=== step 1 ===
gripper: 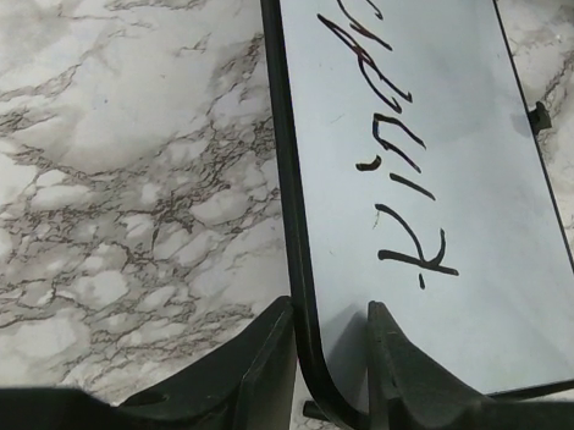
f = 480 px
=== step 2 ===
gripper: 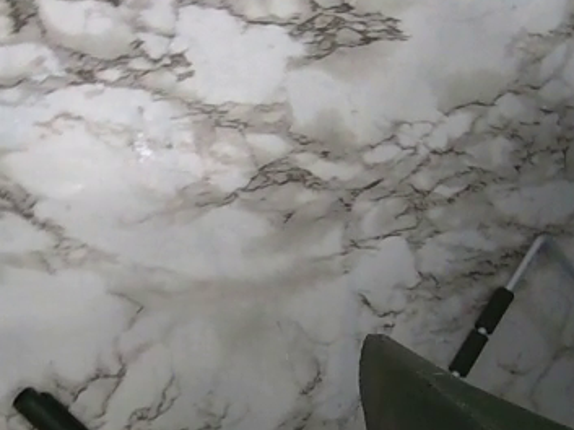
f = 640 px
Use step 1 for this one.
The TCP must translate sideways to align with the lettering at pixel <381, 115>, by 2.1 centimetres to the right.
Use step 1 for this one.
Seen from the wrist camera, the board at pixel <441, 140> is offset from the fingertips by 5.2 centimetres to the right.
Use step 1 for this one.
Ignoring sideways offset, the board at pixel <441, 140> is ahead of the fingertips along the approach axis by 10.9 centimetres.
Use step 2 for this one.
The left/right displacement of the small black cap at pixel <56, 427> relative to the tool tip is 4.9 centimetres to the left.
